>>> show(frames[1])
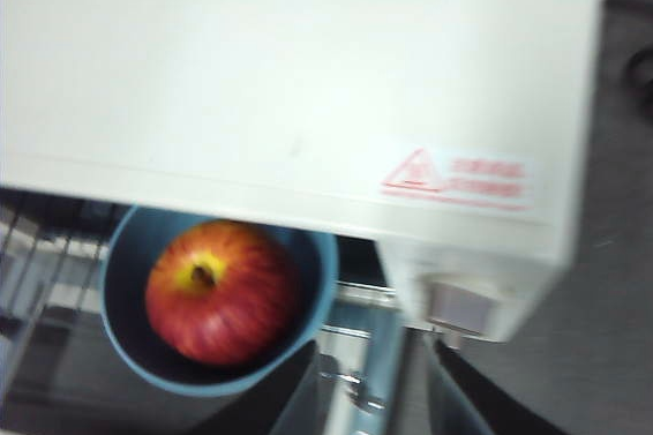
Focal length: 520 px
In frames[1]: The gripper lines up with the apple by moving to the left.
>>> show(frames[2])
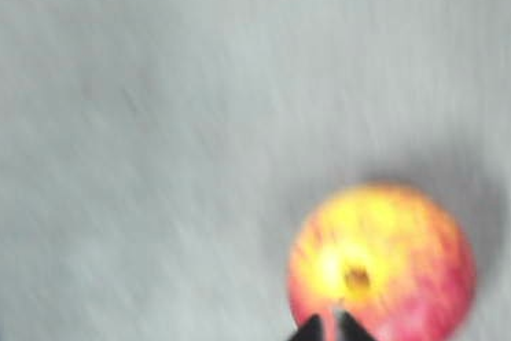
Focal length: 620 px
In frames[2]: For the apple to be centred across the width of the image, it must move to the left.
